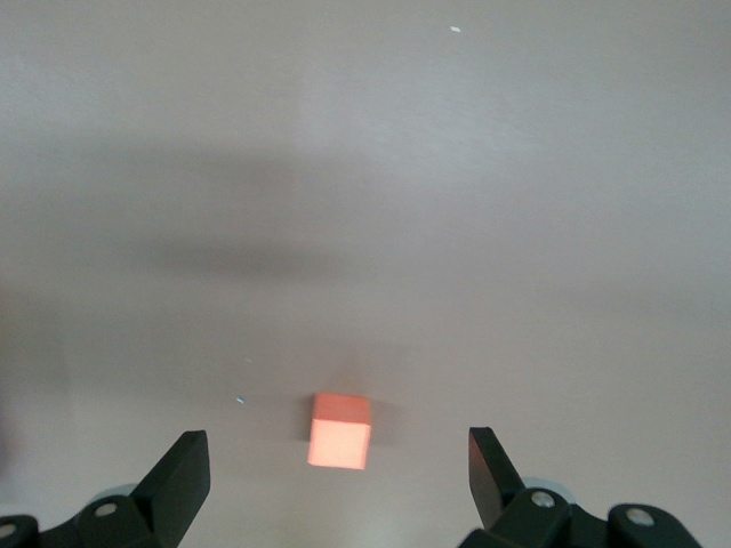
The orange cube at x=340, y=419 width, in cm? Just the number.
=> 6
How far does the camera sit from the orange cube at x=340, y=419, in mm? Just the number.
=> 498
